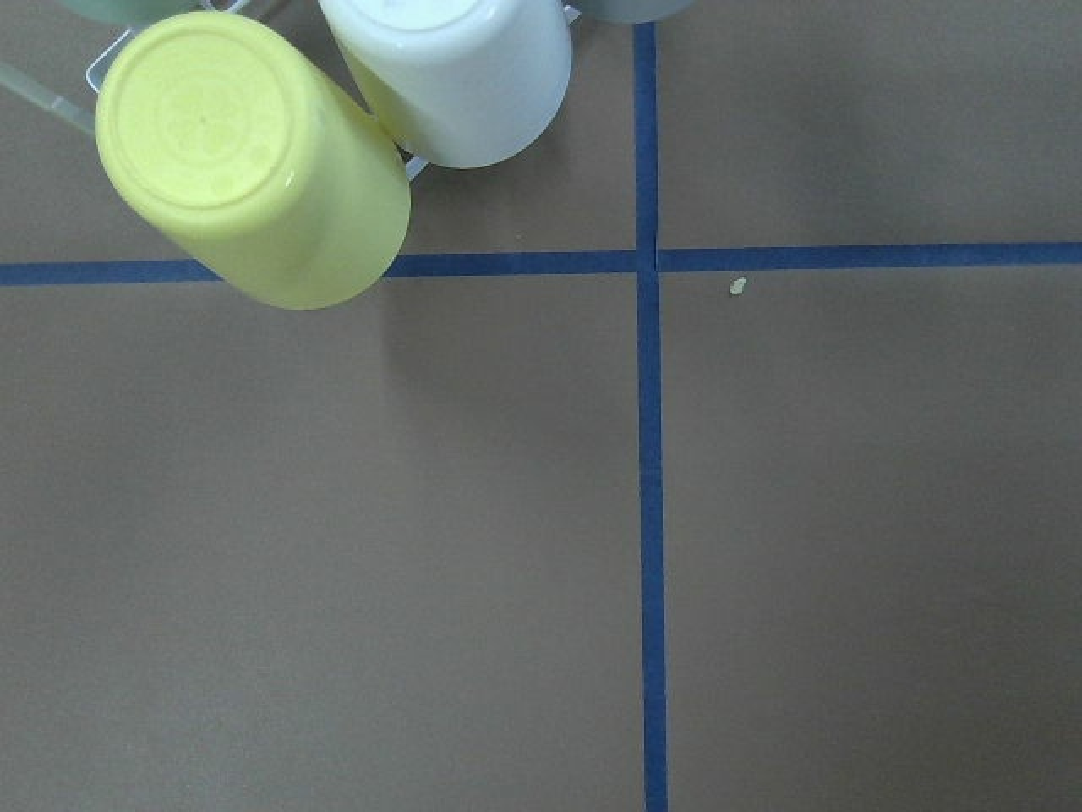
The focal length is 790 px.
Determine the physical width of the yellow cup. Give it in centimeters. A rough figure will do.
That'd be about 6 cm.
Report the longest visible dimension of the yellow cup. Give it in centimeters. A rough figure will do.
10 cm end to end.
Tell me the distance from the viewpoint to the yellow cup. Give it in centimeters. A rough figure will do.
I'd estimate 19 cm.
